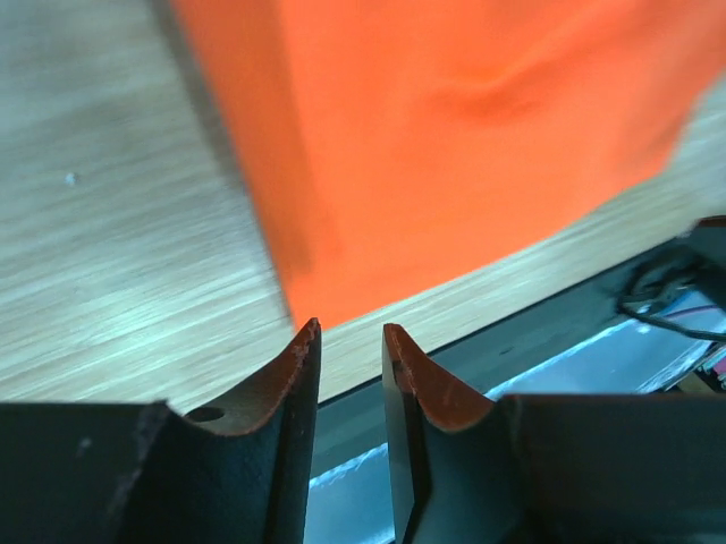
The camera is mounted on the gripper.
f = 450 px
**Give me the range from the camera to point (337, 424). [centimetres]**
About 30.9 centimetres from the camera.

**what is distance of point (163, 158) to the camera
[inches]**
5.1 inches.

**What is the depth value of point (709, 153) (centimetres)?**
Maybe 28.1 centimetres.

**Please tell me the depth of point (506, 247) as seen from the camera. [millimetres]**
I'd estimate 249 millimetres.

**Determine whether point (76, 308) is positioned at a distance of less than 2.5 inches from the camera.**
no

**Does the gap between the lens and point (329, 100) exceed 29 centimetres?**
no

